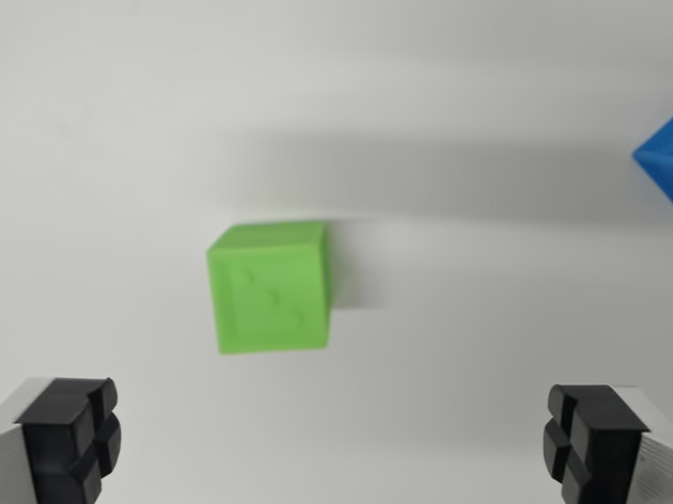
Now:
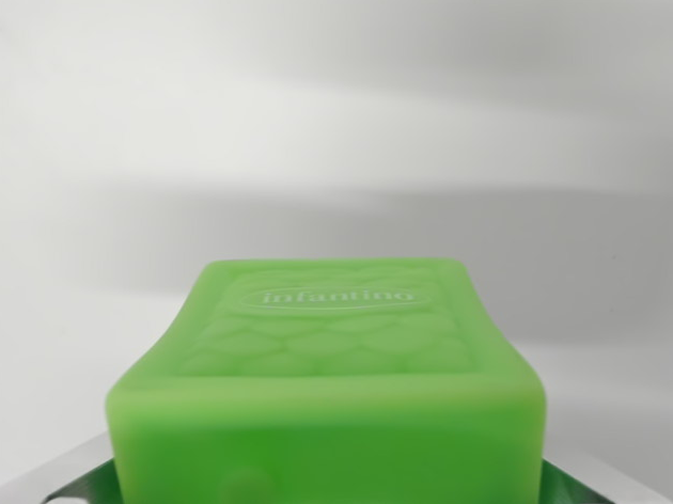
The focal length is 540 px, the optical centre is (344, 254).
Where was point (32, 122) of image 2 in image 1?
[90, 185]
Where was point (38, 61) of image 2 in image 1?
[93, 150]
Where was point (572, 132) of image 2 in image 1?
[413, 174]
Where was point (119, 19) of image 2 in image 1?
[139, 124]
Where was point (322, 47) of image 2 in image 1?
[258, 133]
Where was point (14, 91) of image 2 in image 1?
[78, 168]
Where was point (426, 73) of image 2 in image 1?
[322, 144]
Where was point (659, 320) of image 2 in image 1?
[485, 287]
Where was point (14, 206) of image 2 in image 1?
[79, 236]
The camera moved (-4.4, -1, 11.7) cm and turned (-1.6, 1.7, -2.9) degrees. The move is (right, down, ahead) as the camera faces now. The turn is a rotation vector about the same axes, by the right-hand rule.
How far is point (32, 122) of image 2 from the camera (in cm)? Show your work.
Match in image 1: (90, 185)
Lens distortion: small
With the camera's turn undone = (90, 185) rotated by (1.6, -1.7, 2.9) degrees = (73, 155)
Parallax in x = 73 - 32 = 41 px
Pixels from centre = 73 - 344 = -271 px
Depth = (focal length * move right - pixels from centre * move ahead) / parallax = (540 * (-4.4) - (-271) * 11.7) / 41 = (-2376 - (-3170.7)) / 41 = 794.7 / 41 = 19.4 cm
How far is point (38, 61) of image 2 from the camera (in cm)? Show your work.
Match in image 1: (93, 150)
Lens distortion: small
With the camera's turn undone = (93, 150) rotated by (1.6, -1.7, 2.9) degrees = (78, 119)
Parallax in y = 119 - 61 = 58 px
Pixels from centre = 119 - 254 = -135 px
Depth = (focal length * move down - pixels from centre * move ahead) / parallax = (540 * (-1) - (-135) * 11.7) / 58 = (-540 - (-1579.5)) / 58 = 1039.5 / 58 = 17.9 cm
